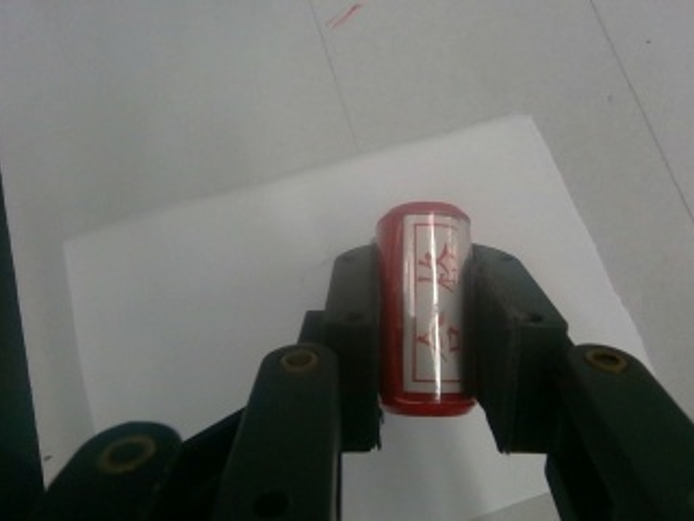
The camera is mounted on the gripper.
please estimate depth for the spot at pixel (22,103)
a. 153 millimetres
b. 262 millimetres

a

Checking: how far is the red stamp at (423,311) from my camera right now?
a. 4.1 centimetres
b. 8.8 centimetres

b

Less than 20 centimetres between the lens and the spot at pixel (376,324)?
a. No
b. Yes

b

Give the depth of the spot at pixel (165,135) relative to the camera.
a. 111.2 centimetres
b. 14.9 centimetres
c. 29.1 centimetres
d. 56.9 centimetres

b

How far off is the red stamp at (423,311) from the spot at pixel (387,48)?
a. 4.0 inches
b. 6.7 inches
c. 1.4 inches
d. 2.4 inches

a

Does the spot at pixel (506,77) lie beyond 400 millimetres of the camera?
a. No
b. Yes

a

